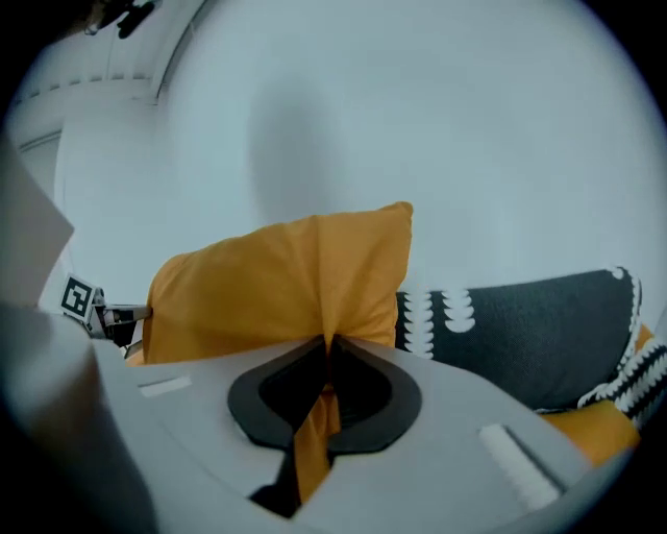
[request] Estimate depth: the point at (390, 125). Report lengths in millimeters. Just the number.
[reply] 205
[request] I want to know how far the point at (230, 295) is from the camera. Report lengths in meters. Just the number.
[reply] 0.105
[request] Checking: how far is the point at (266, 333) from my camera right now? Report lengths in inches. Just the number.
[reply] 4.0
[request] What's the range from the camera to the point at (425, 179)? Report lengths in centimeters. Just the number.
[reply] 21.4
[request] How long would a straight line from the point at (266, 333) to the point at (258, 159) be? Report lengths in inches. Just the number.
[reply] 17.3
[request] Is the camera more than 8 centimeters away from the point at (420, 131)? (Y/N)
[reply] Y
